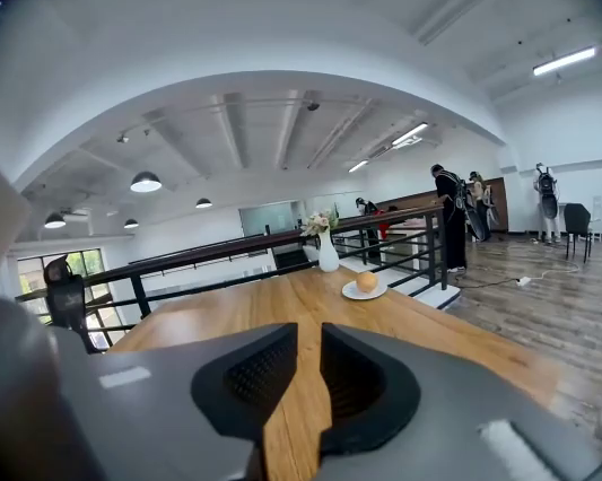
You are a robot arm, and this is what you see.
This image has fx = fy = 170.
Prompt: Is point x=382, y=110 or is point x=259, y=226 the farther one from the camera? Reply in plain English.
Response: Comparing point x=382, y=110 with point x=259, y=226, the object at greater depth is point x=259, y=226.

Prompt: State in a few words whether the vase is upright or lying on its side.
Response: Standing upright

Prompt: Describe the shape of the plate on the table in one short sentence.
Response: The plate is round.

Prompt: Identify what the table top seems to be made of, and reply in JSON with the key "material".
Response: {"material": "wood"}

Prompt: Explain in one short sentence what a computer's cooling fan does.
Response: It moves air through the computer to carry heat away from its parts.

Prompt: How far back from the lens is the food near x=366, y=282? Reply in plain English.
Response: The z-distance from the camera to the food near x=366, y=282 is 0.54 metres.

